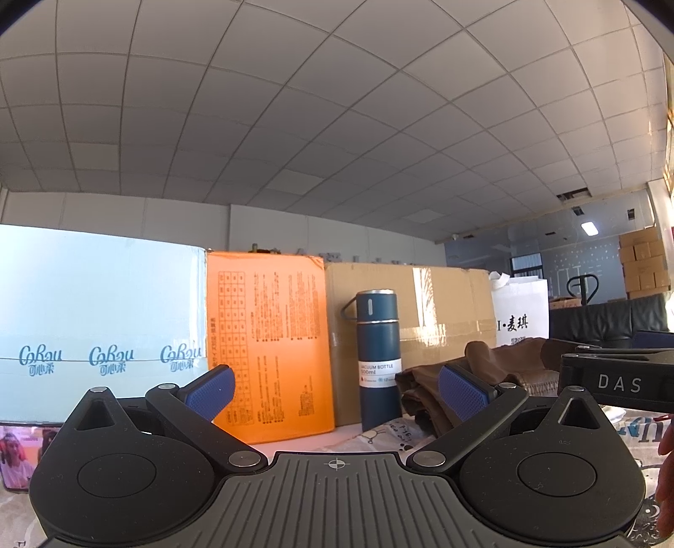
Tell me the distance from the camera to the point at column 114, row 218. [metres] Reply in plain English.
3.08 m, roughly.
How far from the camera would you say the point at column 410, row 210 is? [metres] Reply in plain English.
It's roughly 4.48 m from the lens.
Tell me how far into the scene the point at column 435, row 283 sits, measured from the camera. [metres] Reply in plain English.
That's 0.60 m.
Is the point at column 201, row 141 farther from the camera than the point at column 340, row 156, or is it the other way around? Reply in plain English.
My answer is the point at column 340, row 156.
For this image, determine the depth of the point at column 333, row 245. [metres] Reply in plain English.
Around 4.71 m.
Depth of the point at column 233, row 136 from the viewer? [metres] Reply in plain English.
Around 2.48 m.
